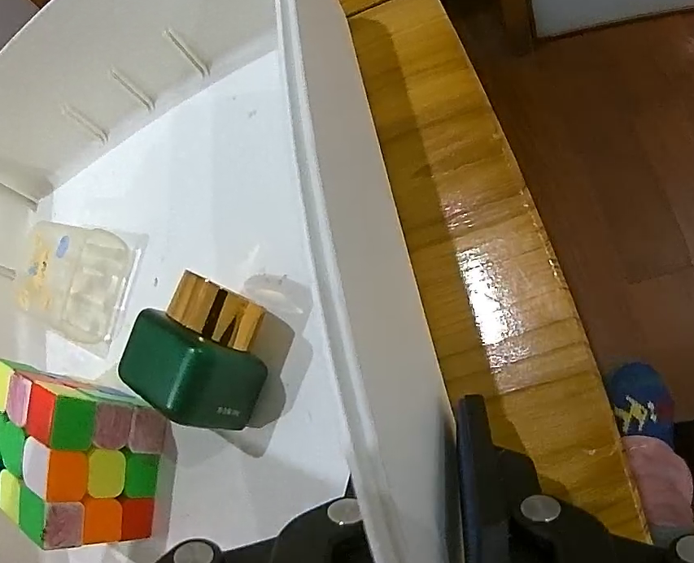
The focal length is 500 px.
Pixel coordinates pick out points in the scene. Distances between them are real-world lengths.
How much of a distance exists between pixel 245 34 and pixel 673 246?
76.2 cm

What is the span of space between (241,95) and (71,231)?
0.324 feet

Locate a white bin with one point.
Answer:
(344, 229)

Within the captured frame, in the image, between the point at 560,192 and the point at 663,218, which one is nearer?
the point at 663,218

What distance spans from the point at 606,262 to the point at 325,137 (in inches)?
30.68

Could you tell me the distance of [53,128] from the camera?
238 mm

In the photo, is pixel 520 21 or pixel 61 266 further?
pixel 520 21

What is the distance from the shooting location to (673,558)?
0.057 meters

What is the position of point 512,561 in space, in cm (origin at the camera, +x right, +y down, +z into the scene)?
(2.6, 4.7, 7.1)

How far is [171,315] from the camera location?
15.0 centimetres

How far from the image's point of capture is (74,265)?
19.4 cm

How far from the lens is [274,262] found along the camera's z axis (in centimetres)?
18.0

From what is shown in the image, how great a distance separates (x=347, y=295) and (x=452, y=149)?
11.4 centimetres

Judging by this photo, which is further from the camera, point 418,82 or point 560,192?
point 560,192

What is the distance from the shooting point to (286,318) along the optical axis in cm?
17.1

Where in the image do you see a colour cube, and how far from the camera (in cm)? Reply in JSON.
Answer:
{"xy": [72, 456], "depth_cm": 13.9}

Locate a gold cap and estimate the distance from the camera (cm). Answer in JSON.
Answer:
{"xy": [197, 305], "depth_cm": 14.8}

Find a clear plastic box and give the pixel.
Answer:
[80,290]

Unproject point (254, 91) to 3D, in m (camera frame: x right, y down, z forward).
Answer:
(-0.044, -0.085, 0.213)

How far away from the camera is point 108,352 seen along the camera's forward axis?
20.8 cm

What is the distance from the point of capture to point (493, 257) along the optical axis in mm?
151
